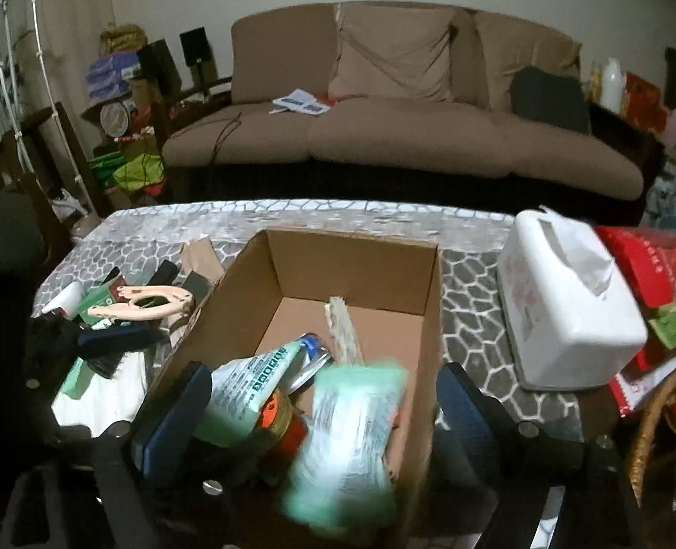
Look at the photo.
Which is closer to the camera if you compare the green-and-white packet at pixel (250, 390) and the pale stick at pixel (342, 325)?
Going with the green-and-white packet.
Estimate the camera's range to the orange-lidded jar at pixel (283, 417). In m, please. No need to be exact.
It's 0.18 m away.
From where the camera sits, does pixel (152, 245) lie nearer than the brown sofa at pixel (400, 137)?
yes
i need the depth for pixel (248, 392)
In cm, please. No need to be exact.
About 19 cm.
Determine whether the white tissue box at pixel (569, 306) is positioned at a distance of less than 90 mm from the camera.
no
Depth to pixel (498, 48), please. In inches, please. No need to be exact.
About 36 in from the camera.
